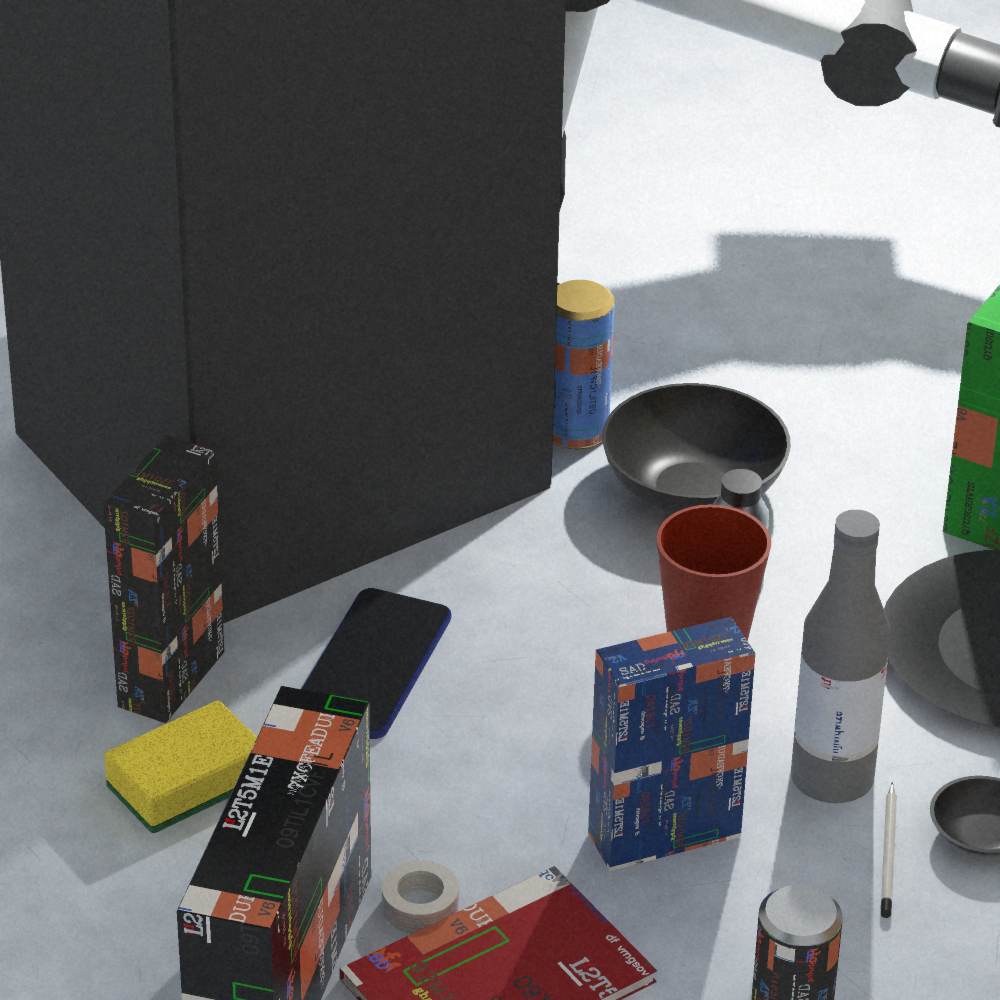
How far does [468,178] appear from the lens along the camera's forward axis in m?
2.538

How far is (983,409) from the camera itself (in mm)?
2649

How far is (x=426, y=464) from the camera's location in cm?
267.5

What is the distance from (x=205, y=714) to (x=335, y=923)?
9.25 inches

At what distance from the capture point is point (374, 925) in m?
2.394

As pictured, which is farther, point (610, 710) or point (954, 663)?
point (954, 663)

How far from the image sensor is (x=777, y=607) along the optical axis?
2663 mm

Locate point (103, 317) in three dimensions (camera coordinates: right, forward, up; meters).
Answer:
(-0.291, 2.578, 0.134)

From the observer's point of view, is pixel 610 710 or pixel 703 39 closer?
pixel 610 710

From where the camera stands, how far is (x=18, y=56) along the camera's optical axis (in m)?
2.542

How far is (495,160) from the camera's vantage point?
2.544 m

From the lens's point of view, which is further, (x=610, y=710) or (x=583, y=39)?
(x=583, y=39)

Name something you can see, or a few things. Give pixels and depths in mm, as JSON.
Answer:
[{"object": "box", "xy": [670, 742], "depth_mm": 2382}, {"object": "phone", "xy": [380, 653], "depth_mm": 2602}]

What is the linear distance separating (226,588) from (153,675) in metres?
0.121

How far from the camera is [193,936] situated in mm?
2185

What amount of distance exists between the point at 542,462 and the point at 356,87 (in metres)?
0.433

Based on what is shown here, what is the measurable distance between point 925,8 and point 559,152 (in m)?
0.890

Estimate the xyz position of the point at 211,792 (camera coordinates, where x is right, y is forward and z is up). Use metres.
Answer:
(-0.203, 2.474, -0.206)
